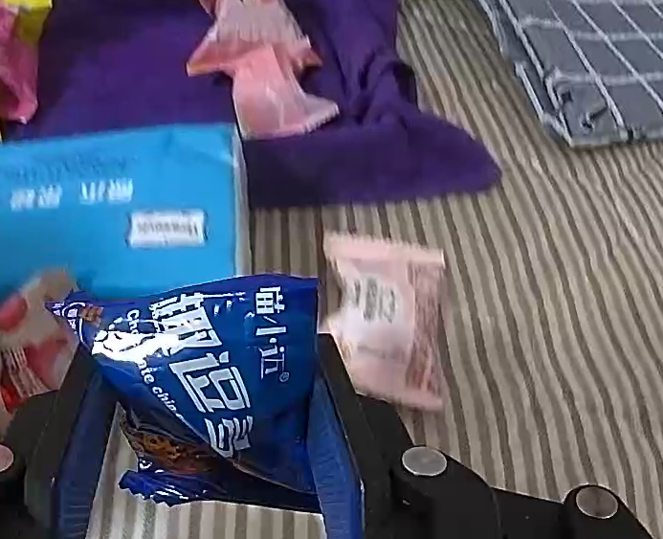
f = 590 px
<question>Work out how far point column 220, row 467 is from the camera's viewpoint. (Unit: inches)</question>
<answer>about 4.1 inches</answer>
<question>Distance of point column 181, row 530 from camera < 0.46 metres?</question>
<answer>yes</answer>
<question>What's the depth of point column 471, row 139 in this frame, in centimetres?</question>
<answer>about 28.9 centimetres</answer>
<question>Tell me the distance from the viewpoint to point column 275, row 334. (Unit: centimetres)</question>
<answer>about 9.9 centimetres</answer>
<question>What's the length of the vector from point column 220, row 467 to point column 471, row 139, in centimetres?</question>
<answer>about 23.0 centimetres</answer>
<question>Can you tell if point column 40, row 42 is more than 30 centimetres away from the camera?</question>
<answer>yes</answer>
